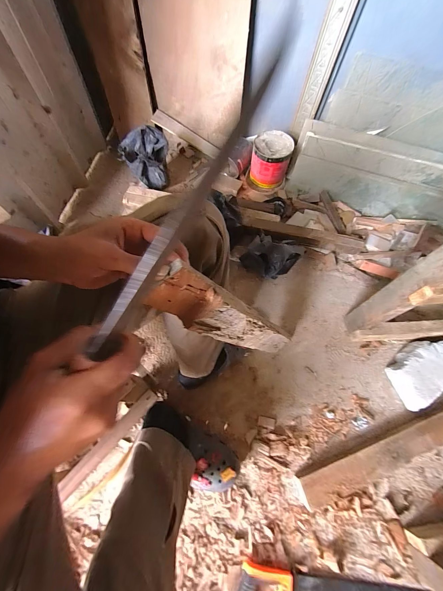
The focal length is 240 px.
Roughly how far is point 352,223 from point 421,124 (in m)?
0.384

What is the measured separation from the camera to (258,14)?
68.9 centimetres

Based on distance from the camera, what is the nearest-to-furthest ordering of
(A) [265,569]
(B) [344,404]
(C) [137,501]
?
(C) [137,501] < (A) [265,569] < (B) [344,404]

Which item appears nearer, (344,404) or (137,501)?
(137,501)

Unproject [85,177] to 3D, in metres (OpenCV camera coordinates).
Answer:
(-0.572, -0.508, 0.975)

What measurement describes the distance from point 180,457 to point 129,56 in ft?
4.085

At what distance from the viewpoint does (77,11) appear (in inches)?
28.63

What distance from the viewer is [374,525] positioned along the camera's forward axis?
2.005 ft

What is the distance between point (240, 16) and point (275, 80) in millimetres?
213

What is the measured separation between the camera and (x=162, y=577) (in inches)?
15.45

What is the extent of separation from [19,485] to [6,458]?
0.030m

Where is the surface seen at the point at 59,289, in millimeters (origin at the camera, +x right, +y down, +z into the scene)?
(-277, -16, 420)

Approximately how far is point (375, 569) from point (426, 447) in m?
0.277

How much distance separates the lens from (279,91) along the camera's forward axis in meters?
0.825

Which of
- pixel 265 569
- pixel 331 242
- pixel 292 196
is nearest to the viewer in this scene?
pixel 265 569

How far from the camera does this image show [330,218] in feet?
2.935

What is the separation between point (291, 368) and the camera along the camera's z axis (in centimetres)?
73.4

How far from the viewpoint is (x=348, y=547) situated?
596 millimetres

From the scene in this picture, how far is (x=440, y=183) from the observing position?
0.826 meters

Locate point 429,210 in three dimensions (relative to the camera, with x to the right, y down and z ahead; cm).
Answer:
(78.8, -33.0, 86.9)

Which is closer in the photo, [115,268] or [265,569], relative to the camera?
[115,268]

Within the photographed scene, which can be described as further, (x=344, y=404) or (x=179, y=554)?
(x=344, y=404)

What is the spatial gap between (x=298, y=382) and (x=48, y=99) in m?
1.132
